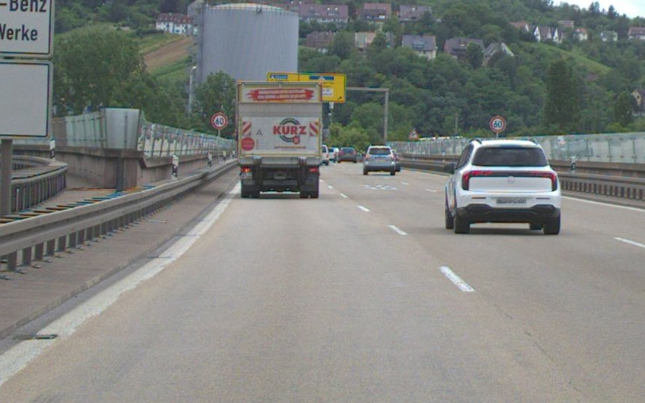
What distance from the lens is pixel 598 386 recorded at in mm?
16076

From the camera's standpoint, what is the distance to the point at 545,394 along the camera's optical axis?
15.6m

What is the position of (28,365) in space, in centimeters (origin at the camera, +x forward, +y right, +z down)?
(1722, -199, 110)

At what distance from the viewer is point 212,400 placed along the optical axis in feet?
49.8

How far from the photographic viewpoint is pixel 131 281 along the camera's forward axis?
2759 centimetres

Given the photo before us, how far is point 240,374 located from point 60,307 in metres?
6.15

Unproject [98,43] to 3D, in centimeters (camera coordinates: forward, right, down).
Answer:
(2905, -257, -180)

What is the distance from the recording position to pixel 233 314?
22544mm

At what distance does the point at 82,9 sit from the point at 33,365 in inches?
480

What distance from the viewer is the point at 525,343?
19.4 m

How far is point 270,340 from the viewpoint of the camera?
1956 centimetres

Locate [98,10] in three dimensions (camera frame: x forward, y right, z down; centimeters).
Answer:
(2892, -256, -217)

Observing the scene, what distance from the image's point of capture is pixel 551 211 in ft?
141

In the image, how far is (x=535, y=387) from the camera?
15.9 m
